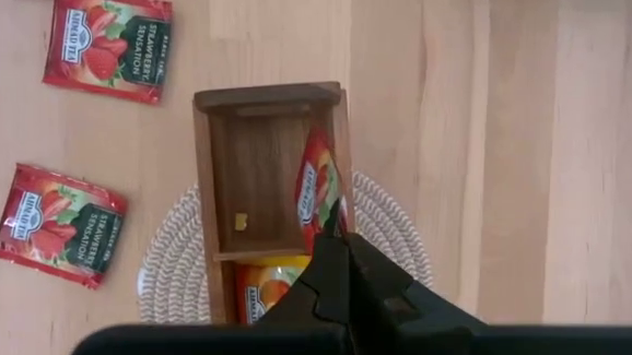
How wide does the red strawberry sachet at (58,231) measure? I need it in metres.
About 0.075 m.
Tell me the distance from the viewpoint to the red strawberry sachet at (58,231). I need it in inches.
About 9.0 in.
